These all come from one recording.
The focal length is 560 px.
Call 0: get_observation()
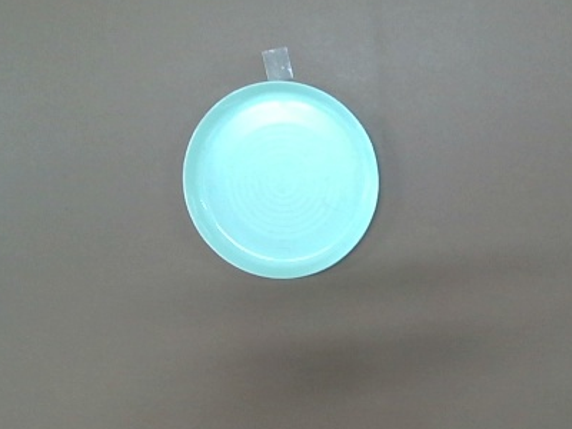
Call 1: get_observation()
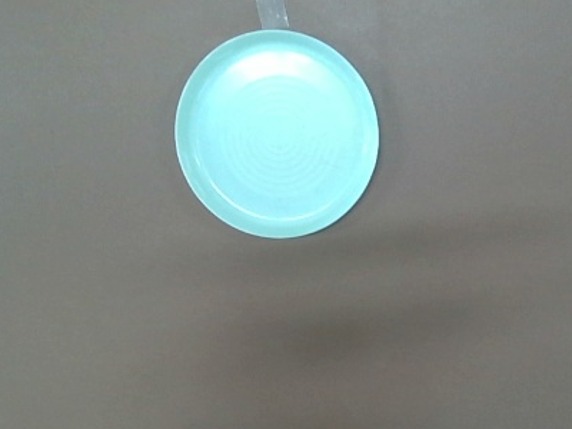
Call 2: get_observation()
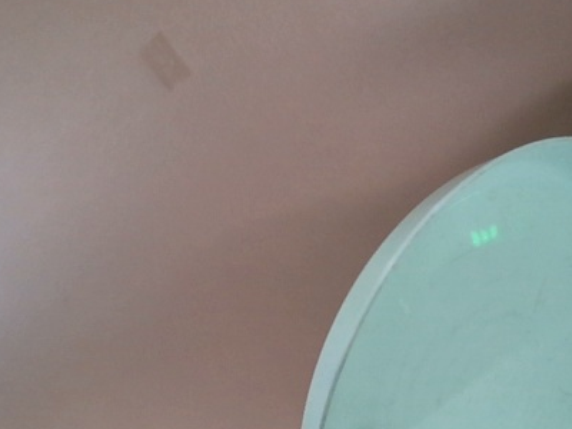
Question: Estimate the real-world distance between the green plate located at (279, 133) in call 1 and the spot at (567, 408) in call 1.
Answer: Looks like 399 millimetres.

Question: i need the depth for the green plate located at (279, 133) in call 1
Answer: It's about 520 millimetres away.

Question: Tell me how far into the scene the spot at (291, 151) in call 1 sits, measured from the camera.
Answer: I'd estimate 521 millimetres.

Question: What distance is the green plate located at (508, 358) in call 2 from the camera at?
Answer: Approximately 169 millimetres.

